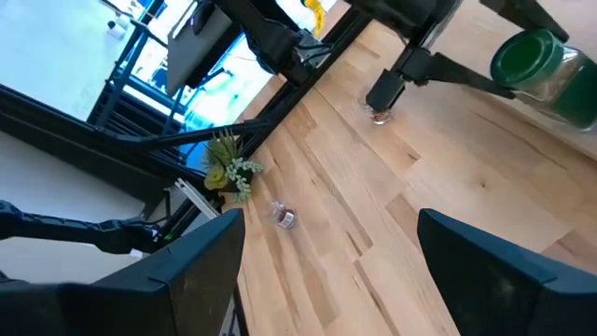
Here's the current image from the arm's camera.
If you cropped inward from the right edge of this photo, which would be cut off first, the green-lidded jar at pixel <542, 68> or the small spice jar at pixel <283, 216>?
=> the green-lidded jar
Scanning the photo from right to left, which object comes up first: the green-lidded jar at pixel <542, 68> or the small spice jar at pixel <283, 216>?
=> the green-lidded jar
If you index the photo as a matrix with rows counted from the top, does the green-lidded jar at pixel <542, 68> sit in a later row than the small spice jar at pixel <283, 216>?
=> no
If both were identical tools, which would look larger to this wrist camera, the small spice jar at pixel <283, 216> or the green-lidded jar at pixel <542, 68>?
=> the green-lidded jar
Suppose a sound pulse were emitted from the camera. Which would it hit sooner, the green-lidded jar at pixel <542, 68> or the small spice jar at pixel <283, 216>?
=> the green-lidded jar
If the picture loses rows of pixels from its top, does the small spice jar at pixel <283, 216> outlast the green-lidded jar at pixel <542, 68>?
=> yes
